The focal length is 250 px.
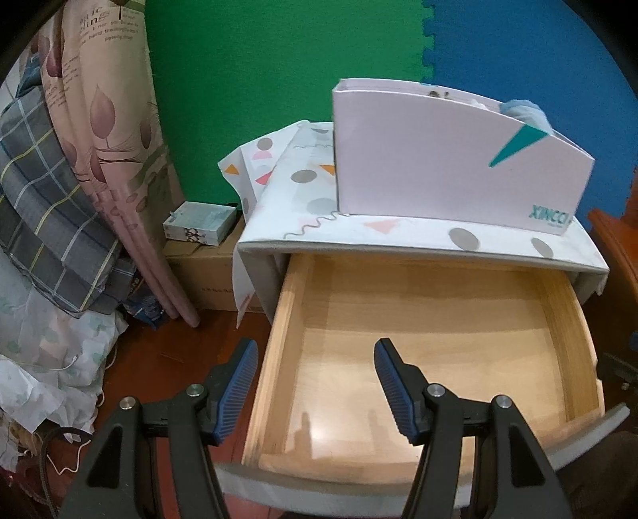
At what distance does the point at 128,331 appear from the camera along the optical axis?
0.69 m

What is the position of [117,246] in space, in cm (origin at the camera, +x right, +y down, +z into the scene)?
(-52.5, -7.6, 49.4)

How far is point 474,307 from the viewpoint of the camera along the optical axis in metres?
0.30

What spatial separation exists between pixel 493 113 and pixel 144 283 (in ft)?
2.63

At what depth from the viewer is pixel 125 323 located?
645mm

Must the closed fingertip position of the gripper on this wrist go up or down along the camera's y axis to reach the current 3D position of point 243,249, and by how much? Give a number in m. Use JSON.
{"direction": "up", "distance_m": 0.058}

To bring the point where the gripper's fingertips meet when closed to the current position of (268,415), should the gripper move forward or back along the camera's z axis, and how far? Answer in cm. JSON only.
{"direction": "forward", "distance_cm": 4.7}

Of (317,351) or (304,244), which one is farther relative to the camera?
(317,351)

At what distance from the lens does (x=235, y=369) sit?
0.09 m

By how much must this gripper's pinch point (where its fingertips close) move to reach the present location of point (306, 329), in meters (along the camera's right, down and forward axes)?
(-0.011, 0.034, 0.174)

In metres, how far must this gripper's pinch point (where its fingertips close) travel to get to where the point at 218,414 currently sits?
0.07

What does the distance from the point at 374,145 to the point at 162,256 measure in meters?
0.50

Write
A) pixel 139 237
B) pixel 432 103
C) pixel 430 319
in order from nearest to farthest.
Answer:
pixel 432 103 → pixel 430 319 → pixel 139 237

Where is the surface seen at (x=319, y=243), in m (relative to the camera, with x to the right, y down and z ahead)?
(0.004, -0.026, 0.204)

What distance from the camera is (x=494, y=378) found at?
0.23 meters

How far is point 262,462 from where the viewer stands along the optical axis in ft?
0.48

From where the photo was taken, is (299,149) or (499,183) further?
(299,149)

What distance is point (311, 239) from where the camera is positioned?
0.675ft

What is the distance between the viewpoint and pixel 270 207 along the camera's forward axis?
24.5cm

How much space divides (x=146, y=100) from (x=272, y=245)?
0.48 m

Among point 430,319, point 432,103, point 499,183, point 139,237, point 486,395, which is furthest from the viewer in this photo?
point 139,237

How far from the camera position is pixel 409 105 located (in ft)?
0.45

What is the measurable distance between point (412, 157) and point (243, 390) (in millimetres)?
197

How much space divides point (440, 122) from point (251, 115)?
469 millimetres

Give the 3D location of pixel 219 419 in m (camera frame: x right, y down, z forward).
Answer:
(-0.030, 0.045, 0.063)

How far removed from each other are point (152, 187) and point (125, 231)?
121 mm

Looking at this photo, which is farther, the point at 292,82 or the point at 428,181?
the point at 292,82
